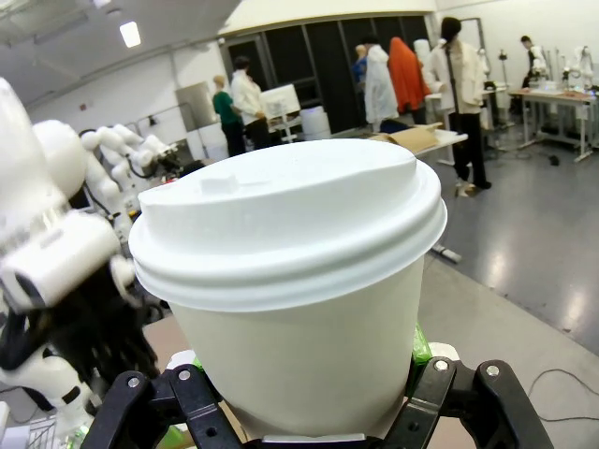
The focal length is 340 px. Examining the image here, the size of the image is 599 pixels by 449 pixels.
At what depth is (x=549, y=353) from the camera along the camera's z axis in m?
1.259

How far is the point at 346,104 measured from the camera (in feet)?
21.101

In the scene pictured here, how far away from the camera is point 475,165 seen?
297.1 cm

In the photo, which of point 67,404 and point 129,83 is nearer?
point 67,404

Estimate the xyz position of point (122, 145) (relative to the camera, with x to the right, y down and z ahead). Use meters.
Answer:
(-1.191, -0.586, 2.035)

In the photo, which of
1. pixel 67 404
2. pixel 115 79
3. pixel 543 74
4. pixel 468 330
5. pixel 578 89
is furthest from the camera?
pixel 115 79

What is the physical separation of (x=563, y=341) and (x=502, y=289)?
0.556 metres

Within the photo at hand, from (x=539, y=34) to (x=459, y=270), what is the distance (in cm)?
468.2

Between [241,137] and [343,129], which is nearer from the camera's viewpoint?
[241,137]

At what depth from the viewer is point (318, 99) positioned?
6.299 metres

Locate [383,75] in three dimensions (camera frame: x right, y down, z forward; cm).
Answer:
(89.7, -168.5, 332.4)

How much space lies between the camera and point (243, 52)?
5691 millimetres

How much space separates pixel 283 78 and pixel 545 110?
4648mm

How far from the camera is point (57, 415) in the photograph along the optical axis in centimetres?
62.9

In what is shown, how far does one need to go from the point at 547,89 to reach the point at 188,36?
220.87 inches

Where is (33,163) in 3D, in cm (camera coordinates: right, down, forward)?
(-19.1, -5.0, 18.8)

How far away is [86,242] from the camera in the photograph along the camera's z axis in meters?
0.182

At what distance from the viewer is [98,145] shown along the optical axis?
1.866 m

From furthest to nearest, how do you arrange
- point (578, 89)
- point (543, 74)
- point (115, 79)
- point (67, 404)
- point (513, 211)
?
point (115, 79), point (543, 74), point (578, 89), point (513, 211), point (67, 404)

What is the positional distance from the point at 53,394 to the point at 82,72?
560.0cm

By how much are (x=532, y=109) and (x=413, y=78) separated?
2.012 metres

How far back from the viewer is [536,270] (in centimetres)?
180.2

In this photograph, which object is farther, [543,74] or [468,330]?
[543,74]
